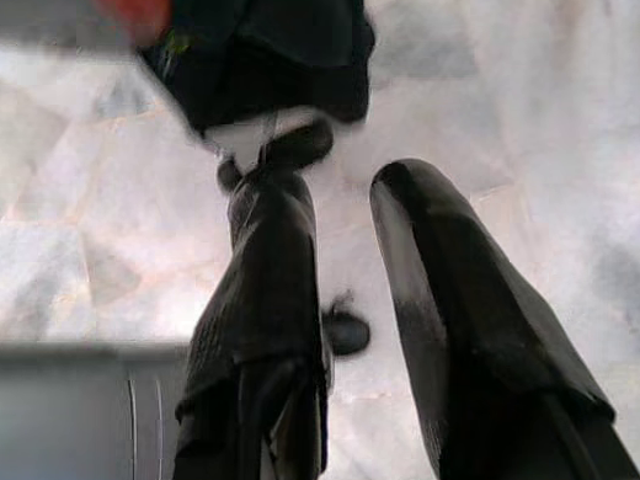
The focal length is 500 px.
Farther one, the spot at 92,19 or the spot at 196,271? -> It's the spot at 196,271.
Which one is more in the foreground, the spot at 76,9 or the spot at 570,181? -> The spot at 76,9 sits closer.
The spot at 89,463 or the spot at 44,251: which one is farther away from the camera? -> I'd go with the spot at 44,251.
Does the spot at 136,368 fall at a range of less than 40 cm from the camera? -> yep
